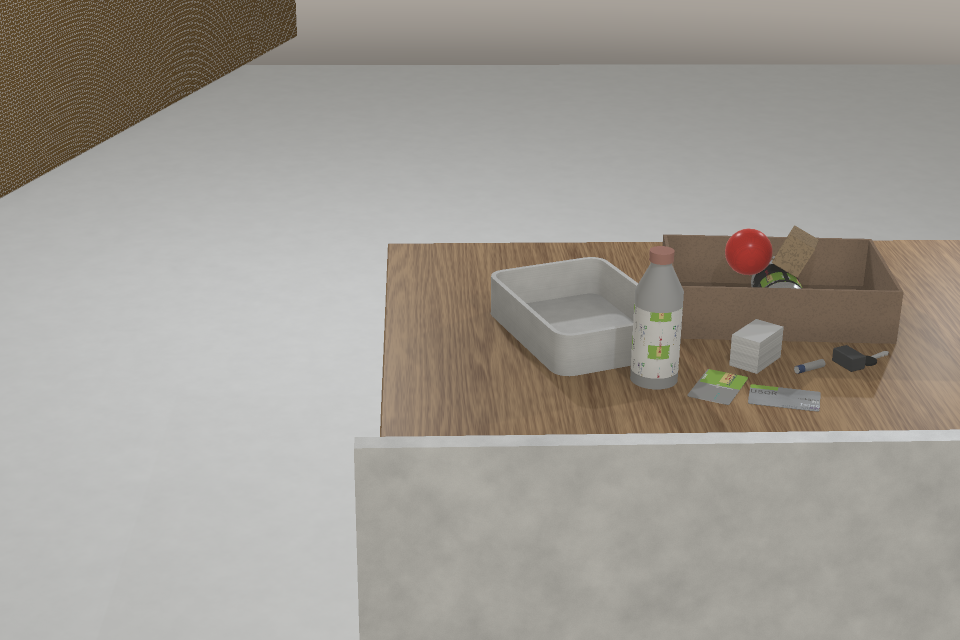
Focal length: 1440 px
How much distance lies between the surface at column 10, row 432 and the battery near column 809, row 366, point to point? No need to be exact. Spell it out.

Seven feet.

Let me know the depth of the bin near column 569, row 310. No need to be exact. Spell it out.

Seven feet.

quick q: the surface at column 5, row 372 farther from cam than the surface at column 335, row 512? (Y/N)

Y.

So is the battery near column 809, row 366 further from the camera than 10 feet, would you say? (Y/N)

N.

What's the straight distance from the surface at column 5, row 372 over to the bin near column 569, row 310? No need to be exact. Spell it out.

Six feet.

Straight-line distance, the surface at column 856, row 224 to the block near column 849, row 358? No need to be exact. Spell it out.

Nine feet.

